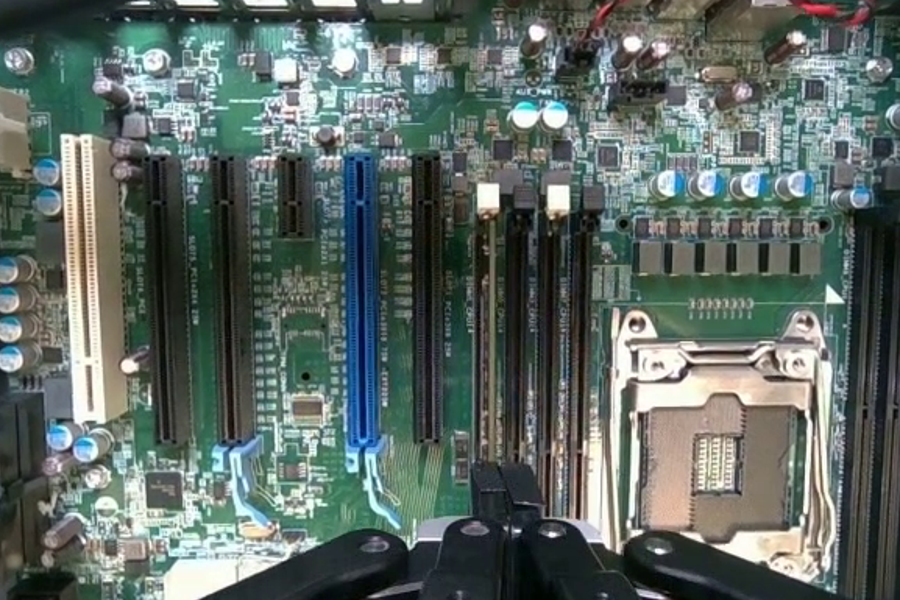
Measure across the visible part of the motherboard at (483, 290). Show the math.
True span ≈ 27.1 cm
Edges: (1, 326), (851, 264)
Span in the image = √((851 - 1)² + (326 - 264)²) = 852 px
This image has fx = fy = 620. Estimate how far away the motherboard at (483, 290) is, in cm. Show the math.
Depth = focal length · true span / span in the image = 620 · 27.1 / 852 = 19.7 cm
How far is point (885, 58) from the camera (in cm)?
19.5
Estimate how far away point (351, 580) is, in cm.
9.5
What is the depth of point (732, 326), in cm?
20.1
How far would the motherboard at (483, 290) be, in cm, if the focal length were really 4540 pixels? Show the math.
Depth = focal length · true span / span in the image = 4540 · 27.1 / 852 = 144.4 cm
